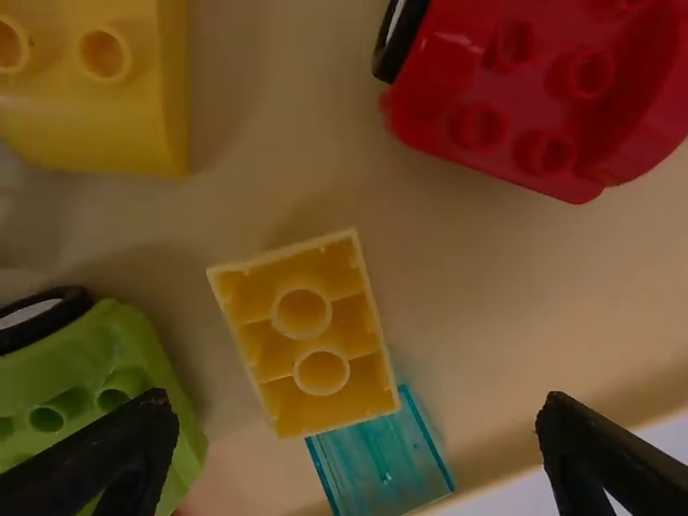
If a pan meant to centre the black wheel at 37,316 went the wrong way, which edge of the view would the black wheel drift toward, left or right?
left
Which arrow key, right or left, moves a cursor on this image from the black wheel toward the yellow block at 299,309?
right
